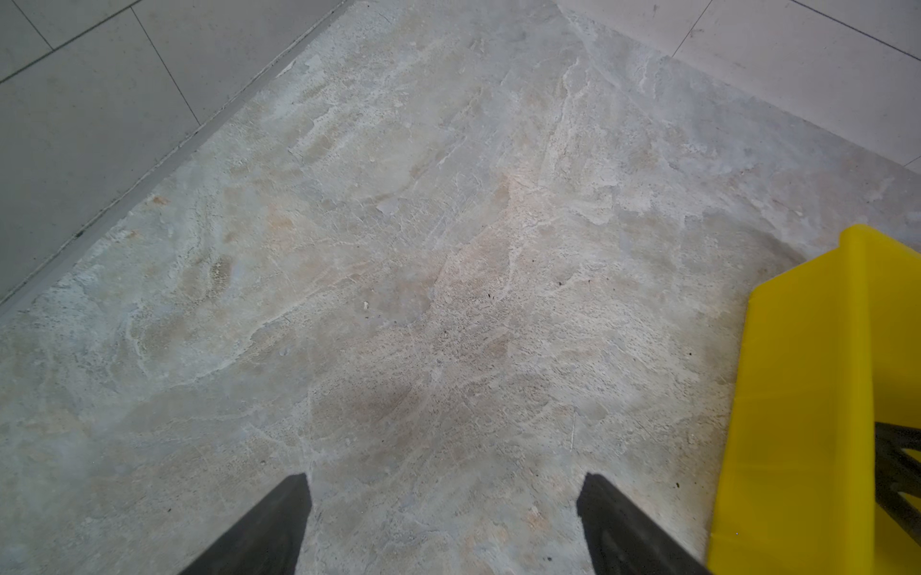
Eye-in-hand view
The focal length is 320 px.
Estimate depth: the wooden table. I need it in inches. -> No wooden table visible
So is the bin at (x=797, y=398) left of the fingers, or right of them? -> right
